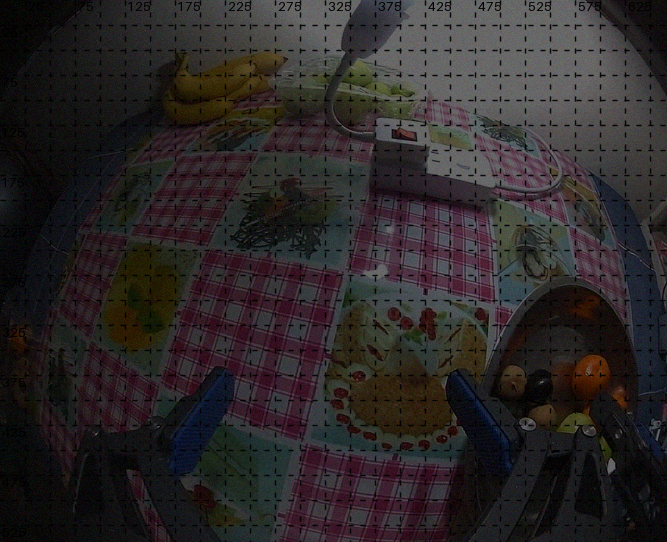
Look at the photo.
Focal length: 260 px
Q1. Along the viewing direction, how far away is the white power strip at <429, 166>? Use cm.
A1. 18.8

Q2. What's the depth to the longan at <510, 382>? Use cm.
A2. 13.3

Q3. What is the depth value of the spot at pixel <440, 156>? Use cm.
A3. 19.1

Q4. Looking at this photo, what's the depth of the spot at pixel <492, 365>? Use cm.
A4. 12.8

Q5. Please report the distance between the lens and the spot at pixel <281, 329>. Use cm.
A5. 17.3

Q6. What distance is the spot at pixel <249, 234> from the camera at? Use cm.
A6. 20.3

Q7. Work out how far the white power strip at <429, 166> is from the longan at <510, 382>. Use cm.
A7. 17.8

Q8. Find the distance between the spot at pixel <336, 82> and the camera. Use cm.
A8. 14.2

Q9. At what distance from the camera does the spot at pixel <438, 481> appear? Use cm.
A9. 13.0

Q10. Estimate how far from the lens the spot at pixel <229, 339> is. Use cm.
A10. 17.1

